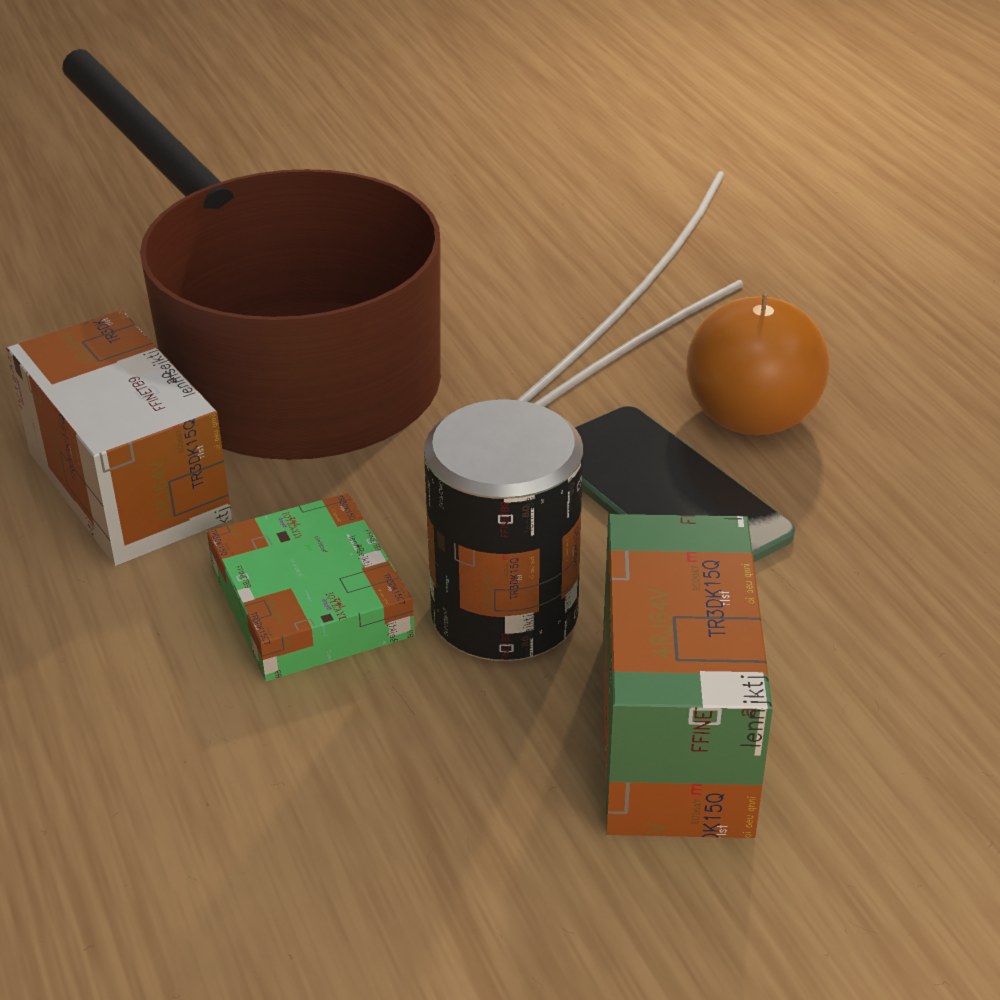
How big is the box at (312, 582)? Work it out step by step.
Real span ~ 8.1 cm
Endpoints: (231, 607), (388, 560)
Span in the image = sqrt((388 - 231)**2 + (607 - 560)**2) = 164 px
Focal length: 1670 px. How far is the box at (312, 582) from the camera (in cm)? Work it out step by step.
Depth = focal length * real span / span in the image = 1670 * 8.1 / 164 = 82.5 cm
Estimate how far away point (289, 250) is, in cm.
104.8
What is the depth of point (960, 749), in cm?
77.1
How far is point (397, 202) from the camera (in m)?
1.003
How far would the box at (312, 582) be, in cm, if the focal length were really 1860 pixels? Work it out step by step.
Depth = focal length * real span / span in the image = 1860 * 8.1 / 164 = 91.9 cm
